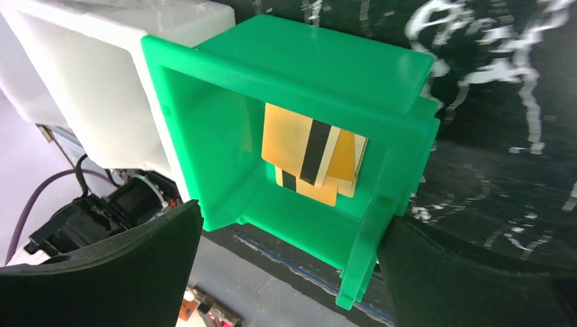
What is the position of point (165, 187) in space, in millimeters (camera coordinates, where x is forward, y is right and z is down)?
(410, -173, 28)

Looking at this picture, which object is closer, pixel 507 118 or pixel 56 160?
pixel 507 118

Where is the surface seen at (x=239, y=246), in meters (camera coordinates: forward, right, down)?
(0.417, -0.070, 0.113)

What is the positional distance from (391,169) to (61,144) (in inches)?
26.79

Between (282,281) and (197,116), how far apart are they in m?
0.313

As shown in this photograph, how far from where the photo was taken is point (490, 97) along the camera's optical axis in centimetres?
14.0

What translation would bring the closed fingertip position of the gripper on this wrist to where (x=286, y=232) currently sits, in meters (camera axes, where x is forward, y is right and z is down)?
(0.085, 0.006, 0.035)

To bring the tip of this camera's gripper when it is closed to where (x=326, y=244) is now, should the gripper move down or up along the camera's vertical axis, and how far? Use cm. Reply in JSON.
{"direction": "down", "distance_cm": 4.3}

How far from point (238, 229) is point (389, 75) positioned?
1.021 feet

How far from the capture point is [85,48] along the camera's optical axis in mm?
206

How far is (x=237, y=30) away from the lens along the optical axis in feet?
0.494

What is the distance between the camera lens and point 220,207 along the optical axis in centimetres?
21.6

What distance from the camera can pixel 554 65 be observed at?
121mm

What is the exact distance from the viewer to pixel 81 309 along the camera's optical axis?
0.063m

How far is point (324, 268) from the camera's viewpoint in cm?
33.4

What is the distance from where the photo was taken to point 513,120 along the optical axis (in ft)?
0.464

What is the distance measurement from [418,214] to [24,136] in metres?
0.671

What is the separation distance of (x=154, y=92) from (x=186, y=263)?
0.081 meters

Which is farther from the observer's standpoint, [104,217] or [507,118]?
[104,217]

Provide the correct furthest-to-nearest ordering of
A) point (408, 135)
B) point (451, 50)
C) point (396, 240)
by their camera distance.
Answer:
point (451, 50), point (396, 240), point (408, 135)

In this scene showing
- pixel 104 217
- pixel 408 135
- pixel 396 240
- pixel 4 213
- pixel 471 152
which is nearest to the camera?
pixel 408 135

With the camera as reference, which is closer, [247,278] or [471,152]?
[471,152]

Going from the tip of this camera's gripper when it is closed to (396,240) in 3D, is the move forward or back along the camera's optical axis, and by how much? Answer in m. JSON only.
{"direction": "back", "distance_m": 0.036}

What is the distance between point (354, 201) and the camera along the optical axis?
22.7 cm

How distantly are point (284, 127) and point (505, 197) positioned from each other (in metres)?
0.139

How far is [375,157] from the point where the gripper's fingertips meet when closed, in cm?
8.0

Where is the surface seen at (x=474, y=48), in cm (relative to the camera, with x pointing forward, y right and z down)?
(13.2, 8.4, -5.3)
